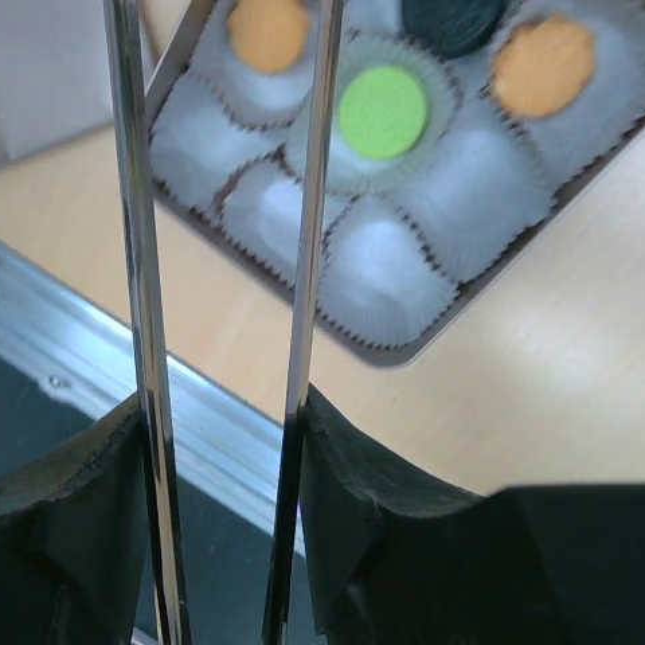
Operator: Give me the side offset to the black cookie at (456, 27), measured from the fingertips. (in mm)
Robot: 101 right
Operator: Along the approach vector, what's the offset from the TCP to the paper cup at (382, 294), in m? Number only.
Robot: 0.124
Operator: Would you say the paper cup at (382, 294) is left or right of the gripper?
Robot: right
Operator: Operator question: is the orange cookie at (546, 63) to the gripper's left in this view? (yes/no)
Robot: no
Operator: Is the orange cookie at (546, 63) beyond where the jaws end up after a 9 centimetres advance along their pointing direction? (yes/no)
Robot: yes
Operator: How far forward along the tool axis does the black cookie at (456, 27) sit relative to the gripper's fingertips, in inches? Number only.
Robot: 6.8
